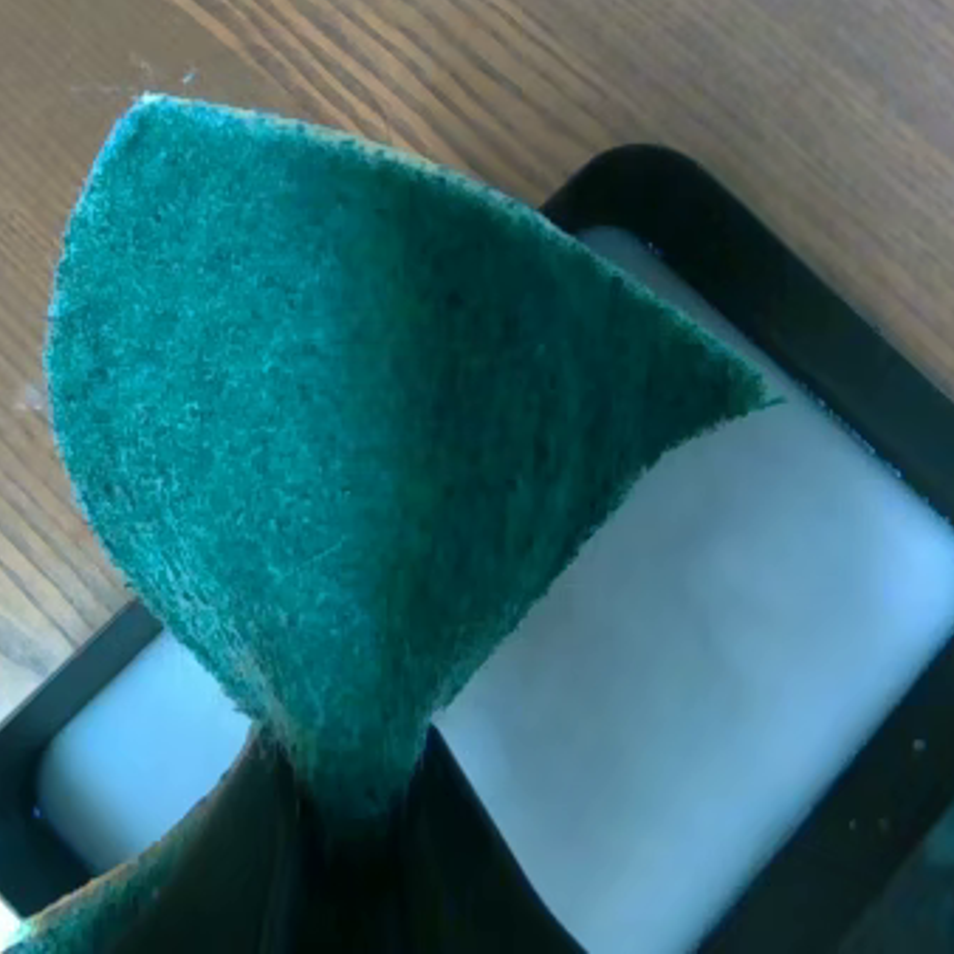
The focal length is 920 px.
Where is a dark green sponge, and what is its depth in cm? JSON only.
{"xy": [376, 388], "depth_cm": 7.9}
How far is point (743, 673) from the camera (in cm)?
27.1
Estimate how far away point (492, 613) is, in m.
0.082
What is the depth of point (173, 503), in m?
0.082
